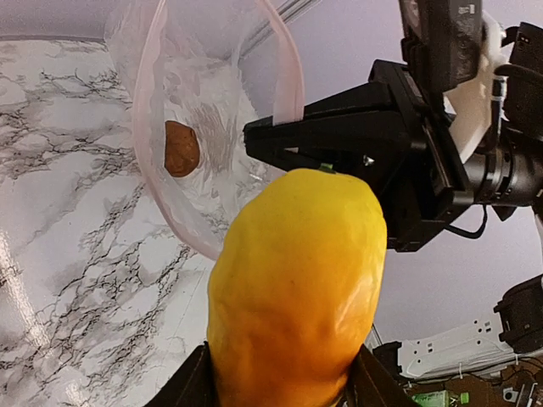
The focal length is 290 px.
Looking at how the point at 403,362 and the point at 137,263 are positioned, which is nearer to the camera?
the point at 137,263

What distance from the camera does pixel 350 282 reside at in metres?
0.07

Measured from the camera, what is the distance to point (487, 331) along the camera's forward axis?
0.32 metres

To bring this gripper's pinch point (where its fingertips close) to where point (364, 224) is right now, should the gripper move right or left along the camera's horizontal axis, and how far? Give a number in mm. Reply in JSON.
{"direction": "right", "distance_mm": 23}

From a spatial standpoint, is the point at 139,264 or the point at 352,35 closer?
the point at 139,264

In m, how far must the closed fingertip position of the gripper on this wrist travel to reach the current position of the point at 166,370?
0.26

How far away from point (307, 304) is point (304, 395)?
0.03m

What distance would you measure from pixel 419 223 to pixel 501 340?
0.35 meters

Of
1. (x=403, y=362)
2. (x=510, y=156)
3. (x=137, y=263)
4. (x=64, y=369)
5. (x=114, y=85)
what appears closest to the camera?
(x=510, y=156)

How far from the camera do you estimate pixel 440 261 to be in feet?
1.88

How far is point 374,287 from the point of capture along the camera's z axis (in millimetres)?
74

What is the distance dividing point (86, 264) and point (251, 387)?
27.1cm

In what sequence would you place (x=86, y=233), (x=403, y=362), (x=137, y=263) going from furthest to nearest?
(x=403, y=362)
(x=137, y=263)
(x=86, y=233)

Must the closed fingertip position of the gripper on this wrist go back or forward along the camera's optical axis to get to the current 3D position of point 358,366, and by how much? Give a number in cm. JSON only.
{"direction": "back", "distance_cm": 1.7}

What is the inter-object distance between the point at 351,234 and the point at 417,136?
7.5 centimetres

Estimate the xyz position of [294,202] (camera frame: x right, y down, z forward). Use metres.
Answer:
(0.005, -0.002, 0.076)

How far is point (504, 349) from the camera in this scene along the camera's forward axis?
0.28 m

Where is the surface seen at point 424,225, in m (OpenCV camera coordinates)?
(0.072, 0.008, 0.126)

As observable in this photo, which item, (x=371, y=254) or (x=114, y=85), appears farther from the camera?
(x=114, y=85)

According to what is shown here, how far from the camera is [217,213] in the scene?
0.43 meters

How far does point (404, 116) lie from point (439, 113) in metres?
0.02

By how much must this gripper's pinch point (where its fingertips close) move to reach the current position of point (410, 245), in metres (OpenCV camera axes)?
(0.073, -0.033, 0.054)

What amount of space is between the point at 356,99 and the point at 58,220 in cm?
30.5

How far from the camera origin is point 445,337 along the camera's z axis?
1.209 ft

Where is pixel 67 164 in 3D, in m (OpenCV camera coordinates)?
(-0.247, -0.052, 0.274)

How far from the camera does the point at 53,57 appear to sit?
0.28m

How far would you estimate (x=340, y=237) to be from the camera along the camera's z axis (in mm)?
72
